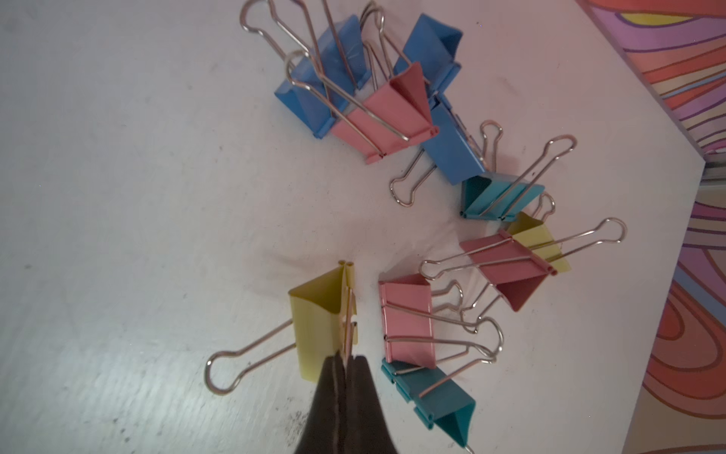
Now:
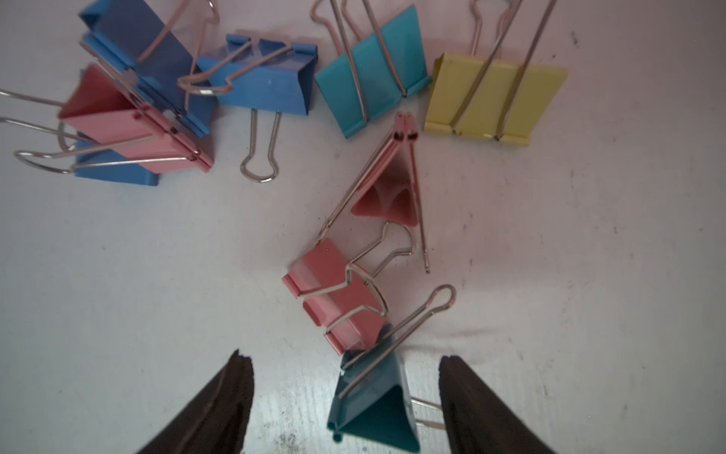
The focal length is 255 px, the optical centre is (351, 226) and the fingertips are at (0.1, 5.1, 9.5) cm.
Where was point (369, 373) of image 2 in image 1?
[438, 387]
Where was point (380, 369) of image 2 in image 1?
[444, 386]
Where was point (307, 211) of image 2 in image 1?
[415, 245]
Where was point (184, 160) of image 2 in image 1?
[372, 149]
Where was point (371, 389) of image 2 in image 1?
[445, 398]
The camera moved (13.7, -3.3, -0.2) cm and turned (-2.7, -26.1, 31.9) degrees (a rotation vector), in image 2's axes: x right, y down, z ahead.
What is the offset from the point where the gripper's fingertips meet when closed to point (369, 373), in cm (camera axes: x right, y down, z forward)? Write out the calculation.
Match in image 1: (438, 387)
Lens distortion: small
Without the rotation = (438, 387) rotated by (2.7, 26.1, -31.9) degrees = (710, 299)
Parallax in x = 710 - 369 = 341 px
Pixels from centre = 710 - 351 = 359 px
Depth = (focal length · move right - pixels from centre · move ahead) / parallax = (255 · 13.7 - 359 · (-0.2)) / 341 = (3493.5 - (-71.8)) / 341 = 3565.3 / 341 = 10.5 cm
Right of the camera ≈ 0.7 cm
Down from the camera ≈ 5.7 cm
Offset = (right, down, depth) - fingertips = (0.7, 5.7, 10.5) - (0.1, 5.1, 9.5) = (0.6, 0.6, 1.0) cm
Would closing now pinch that exact spot? maybe
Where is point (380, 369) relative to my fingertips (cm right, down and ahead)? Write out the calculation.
Match in image 1: (444, 386)
Lens distortion: small
Without the rotation = (444, 386) rotated by (2.7, 26.1, -31.9) degrees = (720, 295)
Parallax in x = 720 - 380 = 340 px
Pixels from centre = 720 - 351 = 369 px
Depth = (focal length · move right - pixels from centre · move ahead) / parallax = (255 · 13.7 - 369 · (-0.2)) / 340 = (3493.5 - (-73.8)) / 340 = 3567.3 / 340 = 10.5 cm
Right of the camera ≈ 1.2 cm
Down from the camera ≈ 5.5 cm
Offset = (right, down, depth) - fingertips = (1.2, 5.5, 10.5) - (0.1, 5.1, 9.5) = (1.1, 0.4, 1.0) cm
Would closing now pinch that exact spot? maybe
